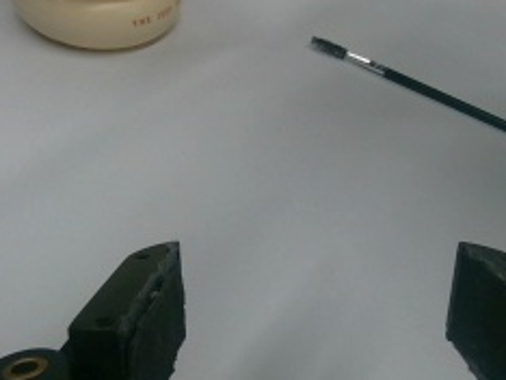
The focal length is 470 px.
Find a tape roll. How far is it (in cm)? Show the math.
Location: (107, 22)
Endpoints: (22, 18), (176, 18)
Size in pixels = 176 - 22 = 154 px
True size ≈ 8.9 cm
Distance = focal length × true size / size in pixels = 470 × 8.9 / 154 = 27.2 cm
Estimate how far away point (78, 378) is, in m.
0.071
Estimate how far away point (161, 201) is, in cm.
22.8
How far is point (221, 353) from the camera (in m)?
0.188
